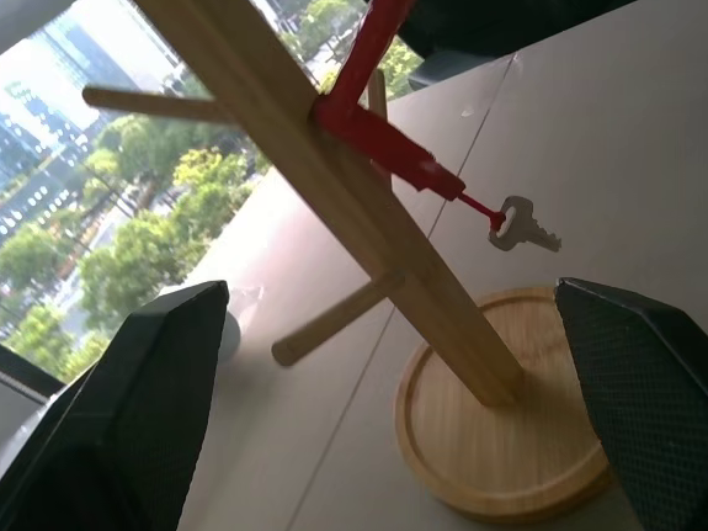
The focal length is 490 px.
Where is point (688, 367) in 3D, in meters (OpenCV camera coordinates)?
(0.045, 0.014, 0.065)

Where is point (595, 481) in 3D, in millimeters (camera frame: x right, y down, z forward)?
(95, 85, 190)

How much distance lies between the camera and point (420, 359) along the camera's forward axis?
11.26 inches

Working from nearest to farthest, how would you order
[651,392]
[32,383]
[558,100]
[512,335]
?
1. [651,392]
2. [512,335]
3. [558,100]
4. [32,383]

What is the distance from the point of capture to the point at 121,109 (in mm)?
179

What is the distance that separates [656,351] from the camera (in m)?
0.070

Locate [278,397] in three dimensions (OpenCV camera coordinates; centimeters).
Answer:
(-5.7, 9.9, 36.4)

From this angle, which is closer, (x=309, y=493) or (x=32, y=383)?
(x=309, y=493)

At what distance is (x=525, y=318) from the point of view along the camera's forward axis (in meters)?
0.263

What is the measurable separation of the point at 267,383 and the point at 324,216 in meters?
0.246

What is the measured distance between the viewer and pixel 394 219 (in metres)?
0.186

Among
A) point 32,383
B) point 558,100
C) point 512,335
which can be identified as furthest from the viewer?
point 32,383

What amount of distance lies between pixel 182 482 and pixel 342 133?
0.112 metres

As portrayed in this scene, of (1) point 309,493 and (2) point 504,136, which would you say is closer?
(1) point 309,493

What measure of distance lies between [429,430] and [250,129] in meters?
0.177

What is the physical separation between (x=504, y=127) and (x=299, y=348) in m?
0.333

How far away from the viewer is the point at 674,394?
0.067 meters

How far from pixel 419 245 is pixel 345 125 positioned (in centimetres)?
6.3

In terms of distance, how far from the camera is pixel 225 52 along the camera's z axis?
14.4 centimetres

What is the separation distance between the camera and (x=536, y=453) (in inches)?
8.21

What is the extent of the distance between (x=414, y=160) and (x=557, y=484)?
143mm

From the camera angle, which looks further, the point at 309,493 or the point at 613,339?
the point at 309,493

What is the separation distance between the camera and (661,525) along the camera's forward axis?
0.227ft
